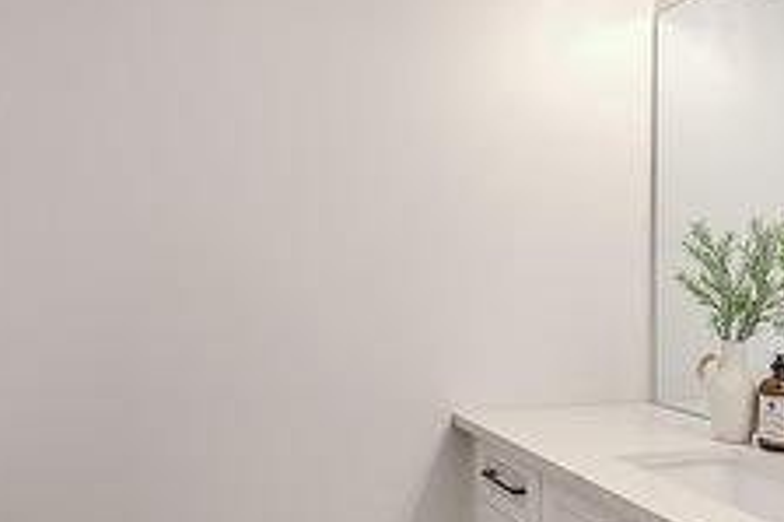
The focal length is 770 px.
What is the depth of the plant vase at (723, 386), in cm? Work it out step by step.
Opposite edges: (726, 340), (726, 443)
Real size: about 22.8 cm
Apparent size = 443 - 340 = 103 px
Distance = focal length * real size / apparent size = 770 * 22.8 / 103 = 170.4 cm
